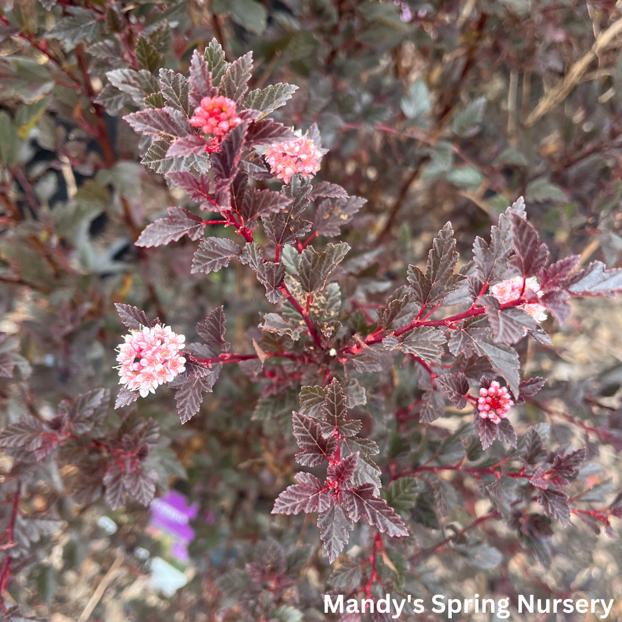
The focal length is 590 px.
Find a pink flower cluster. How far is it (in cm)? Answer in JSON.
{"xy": [150, 358], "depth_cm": 22.2}
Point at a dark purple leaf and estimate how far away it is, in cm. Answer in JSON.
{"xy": [436, 271], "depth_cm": 23.5}
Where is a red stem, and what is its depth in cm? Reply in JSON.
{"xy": [303, 315], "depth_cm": 25.2}
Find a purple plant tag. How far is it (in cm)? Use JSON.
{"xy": [175, 520], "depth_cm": 53.5}
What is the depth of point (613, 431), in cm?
35.3
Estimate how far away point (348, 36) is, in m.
0.40
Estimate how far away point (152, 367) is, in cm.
22.1
